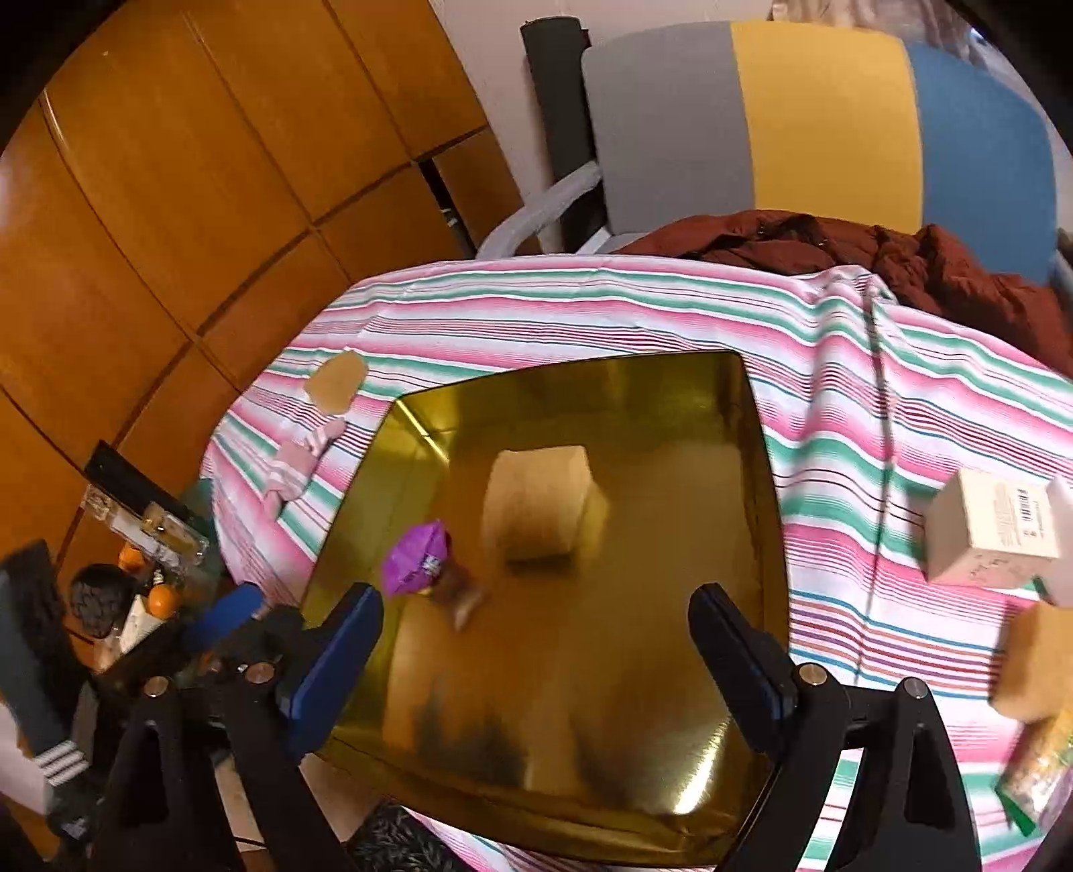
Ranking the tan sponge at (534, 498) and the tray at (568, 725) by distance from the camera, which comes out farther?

The tan sponge is the more distant one.

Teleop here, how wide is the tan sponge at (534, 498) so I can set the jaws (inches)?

Looks like 2.4 in.

